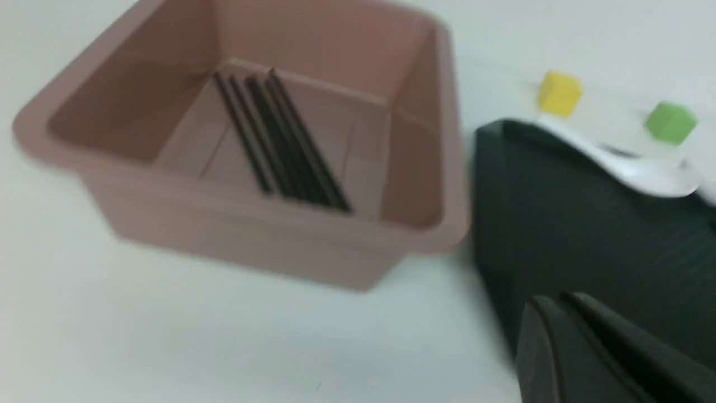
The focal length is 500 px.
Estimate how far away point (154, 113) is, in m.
0.355
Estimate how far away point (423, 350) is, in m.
0.304
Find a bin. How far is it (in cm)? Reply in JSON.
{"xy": [268, 245], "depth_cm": 27.4}
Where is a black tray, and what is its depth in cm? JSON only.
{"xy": [587, 235], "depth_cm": 42.4}
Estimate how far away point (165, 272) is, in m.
0.297
